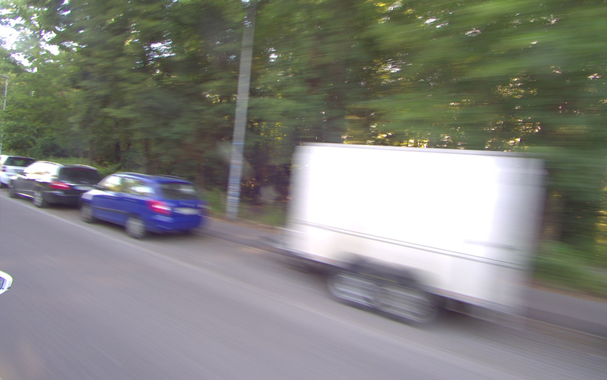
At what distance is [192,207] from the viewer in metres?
7.75

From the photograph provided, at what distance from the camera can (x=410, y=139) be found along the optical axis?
20.7 ft

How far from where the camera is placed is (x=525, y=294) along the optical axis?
20.2 feet

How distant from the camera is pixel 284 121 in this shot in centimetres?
923

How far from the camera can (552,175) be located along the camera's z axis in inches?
238

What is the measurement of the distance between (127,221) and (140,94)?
5093 mm

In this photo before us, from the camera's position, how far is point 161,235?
325 inches

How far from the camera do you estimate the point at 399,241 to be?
4513 millimetres

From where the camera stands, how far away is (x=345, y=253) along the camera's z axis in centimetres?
496

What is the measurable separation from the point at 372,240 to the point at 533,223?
503cm

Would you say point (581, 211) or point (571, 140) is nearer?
point (571, 140)

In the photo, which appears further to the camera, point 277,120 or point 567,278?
point 277,120

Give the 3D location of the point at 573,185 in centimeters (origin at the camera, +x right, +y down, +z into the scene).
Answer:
(475, -23, 551)

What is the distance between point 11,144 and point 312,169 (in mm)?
33955

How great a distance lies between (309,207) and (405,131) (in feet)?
8.75

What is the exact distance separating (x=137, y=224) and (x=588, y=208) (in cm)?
1421

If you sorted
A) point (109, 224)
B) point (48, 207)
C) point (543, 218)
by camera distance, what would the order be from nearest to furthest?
1. point (543, 218)
2. point (109, 224)
3. point (48, 207)

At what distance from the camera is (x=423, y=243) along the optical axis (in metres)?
4.36

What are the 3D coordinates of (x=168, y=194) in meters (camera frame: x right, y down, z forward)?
(-3.23, -0.10, 7.40)

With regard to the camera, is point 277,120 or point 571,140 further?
point 277,120

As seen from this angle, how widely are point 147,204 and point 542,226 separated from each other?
30.0 ft

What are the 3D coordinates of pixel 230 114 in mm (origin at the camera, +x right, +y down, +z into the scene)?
(-2839, -3090, 11902)

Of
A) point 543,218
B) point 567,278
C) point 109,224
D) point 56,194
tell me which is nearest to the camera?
point 567,278
